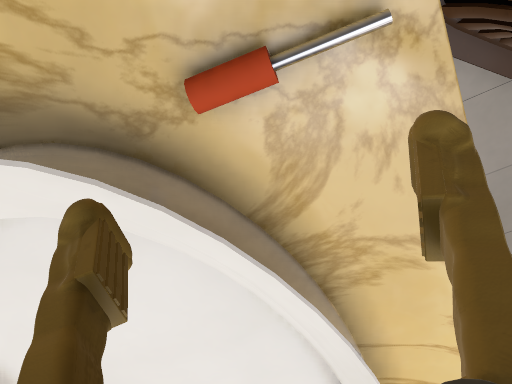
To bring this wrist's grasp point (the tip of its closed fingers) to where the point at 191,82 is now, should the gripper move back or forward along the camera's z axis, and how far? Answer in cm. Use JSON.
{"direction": "forward", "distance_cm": 12.9}

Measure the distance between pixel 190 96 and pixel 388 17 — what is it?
136 millimetres

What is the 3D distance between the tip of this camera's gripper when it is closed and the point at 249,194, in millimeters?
201

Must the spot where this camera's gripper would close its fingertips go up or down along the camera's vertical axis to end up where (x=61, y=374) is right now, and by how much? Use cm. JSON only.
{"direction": "down", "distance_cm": 3.8}

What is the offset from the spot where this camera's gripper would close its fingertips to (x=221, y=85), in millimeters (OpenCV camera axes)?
(-23, -71, 124)

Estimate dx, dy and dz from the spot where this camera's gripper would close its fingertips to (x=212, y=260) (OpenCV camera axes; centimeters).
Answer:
(-3.3, 5.1, 15.4)

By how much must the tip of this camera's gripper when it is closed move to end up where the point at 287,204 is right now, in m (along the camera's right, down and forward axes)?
(0.027, 0.011, 0.207)

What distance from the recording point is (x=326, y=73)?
0.923 ft

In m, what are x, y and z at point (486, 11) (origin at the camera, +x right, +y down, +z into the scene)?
(0.451, -0.353, 0.766)

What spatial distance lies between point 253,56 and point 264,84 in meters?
0.019

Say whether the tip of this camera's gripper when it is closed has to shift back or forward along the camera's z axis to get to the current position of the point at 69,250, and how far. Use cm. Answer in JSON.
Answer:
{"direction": "back", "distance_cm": 1.9}

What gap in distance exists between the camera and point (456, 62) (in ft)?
3.730

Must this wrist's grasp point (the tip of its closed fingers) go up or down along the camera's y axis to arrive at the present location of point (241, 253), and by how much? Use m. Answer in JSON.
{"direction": "down", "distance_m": 0.041}

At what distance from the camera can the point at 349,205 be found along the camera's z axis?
1.127 ft

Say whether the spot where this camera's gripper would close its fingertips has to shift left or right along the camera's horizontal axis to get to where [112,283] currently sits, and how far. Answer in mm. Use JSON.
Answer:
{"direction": "left", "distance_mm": 42}

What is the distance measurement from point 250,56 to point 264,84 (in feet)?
0.066

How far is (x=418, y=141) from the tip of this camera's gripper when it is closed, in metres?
0.054

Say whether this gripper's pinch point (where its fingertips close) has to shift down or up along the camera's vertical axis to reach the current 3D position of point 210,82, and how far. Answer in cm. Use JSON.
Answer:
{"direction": "up", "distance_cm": 7.3}

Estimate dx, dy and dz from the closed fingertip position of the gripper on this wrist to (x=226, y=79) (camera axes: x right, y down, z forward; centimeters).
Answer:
(-2.0, -7.4, 12.3)

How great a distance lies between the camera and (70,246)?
119mm
